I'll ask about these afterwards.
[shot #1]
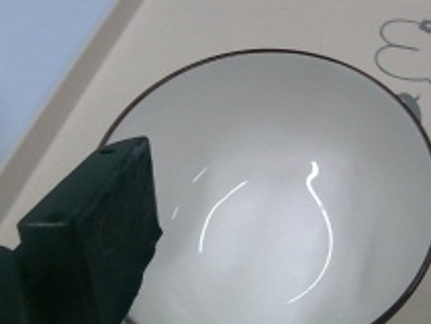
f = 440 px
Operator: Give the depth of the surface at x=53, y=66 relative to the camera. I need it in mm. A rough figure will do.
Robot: 286mm
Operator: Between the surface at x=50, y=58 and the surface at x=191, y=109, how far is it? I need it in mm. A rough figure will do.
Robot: 154mm
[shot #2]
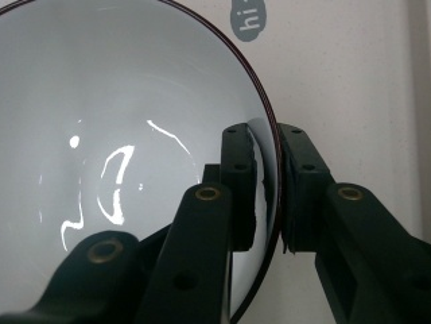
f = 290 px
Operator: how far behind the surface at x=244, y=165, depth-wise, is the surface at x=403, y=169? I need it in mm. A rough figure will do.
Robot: 43mm
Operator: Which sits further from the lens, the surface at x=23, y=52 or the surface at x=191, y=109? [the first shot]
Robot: the surface at x=23, y=52
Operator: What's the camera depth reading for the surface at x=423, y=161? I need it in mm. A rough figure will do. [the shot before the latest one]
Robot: 134mm
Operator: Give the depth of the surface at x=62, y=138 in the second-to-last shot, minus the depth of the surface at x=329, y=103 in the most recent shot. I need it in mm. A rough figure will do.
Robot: 115mm
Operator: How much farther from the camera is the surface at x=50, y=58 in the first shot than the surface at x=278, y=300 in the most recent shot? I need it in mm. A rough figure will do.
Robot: 156mm
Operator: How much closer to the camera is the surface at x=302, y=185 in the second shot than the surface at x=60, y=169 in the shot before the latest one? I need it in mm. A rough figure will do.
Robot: 162mm
